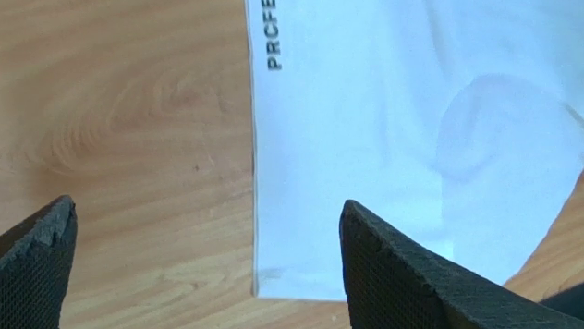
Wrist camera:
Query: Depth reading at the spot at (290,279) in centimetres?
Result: 32.1
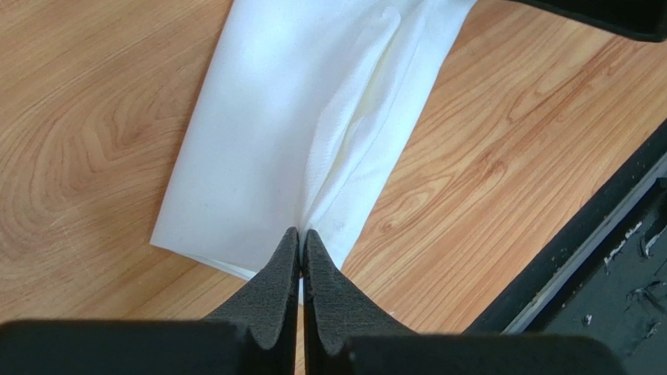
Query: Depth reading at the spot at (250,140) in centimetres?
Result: 18.0
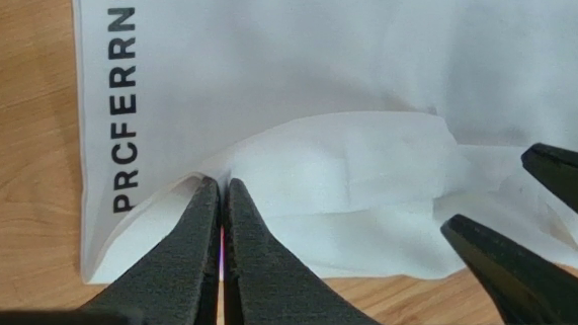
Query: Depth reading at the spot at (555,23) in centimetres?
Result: 25.1
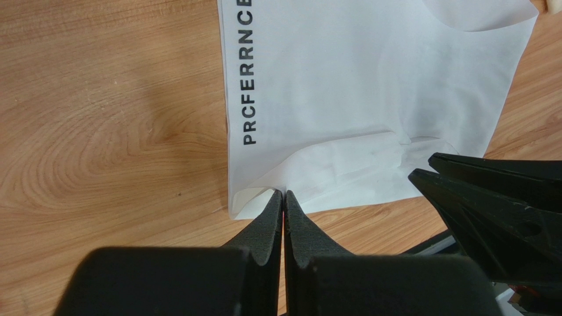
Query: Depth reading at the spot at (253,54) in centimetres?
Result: 15.4
